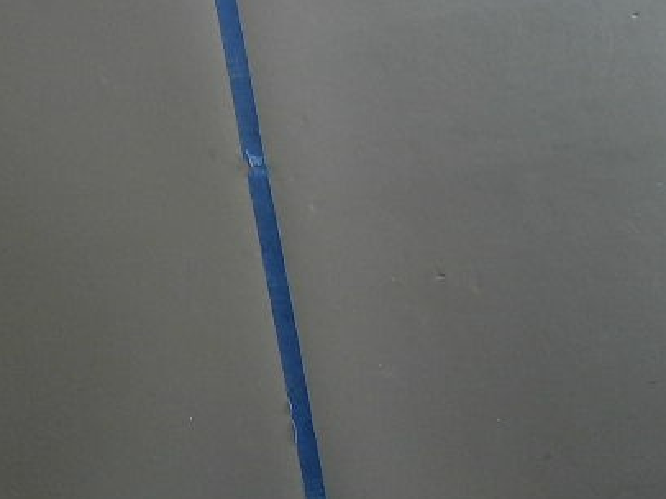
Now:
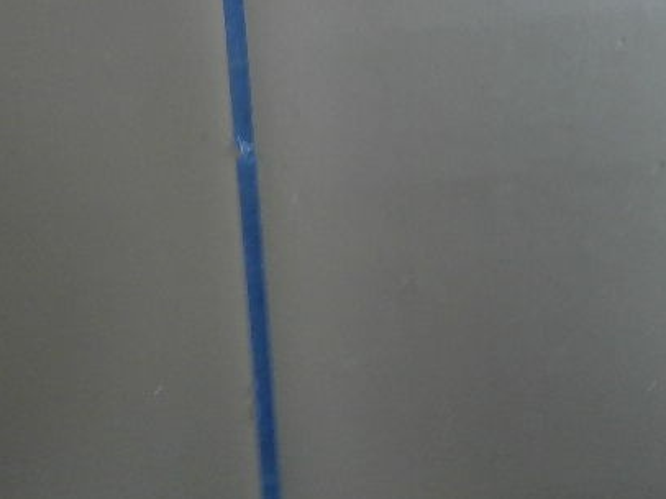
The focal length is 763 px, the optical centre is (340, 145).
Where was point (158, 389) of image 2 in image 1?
[190, 419]
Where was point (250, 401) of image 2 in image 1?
[285, 422]
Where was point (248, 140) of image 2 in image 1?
[257, 152]
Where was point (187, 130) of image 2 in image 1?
[194, 149]
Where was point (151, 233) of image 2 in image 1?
[167, 259]
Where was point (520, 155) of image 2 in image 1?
[540, 141]
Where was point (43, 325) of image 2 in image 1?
[65, 365]
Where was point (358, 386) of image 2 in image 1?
[395, 396]
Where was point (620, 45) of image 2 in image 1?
[633, 18]
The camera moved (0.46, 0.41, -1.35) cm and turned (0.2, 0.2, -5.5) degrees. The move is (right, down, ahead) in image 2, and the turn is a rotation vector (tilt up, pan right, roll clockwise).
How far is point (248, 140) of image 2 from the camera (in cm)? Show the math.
Same point in image 1: (257, 152)
Lens distortion: small
Corrected for the turn = (257, 152) rotated by (-0.2, -0.2, 5.5) degrees = (254, 147)
Disparity in y = 147 − 140 = 7 px, too small to triangulate
Depth ≈ 37.3 cm
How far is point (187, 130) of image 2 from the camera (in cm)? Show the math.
Same point in image 1: (194, 149)
Lens distortion: small
Corrected for the turn = (194, 149) rotated by (-0.2, -0.2, 5.5) degrees = (191, 138)
Disparity in y = 138 − 130 = 8 px, too small to triangulate
Depth ≈ 37.1 cm
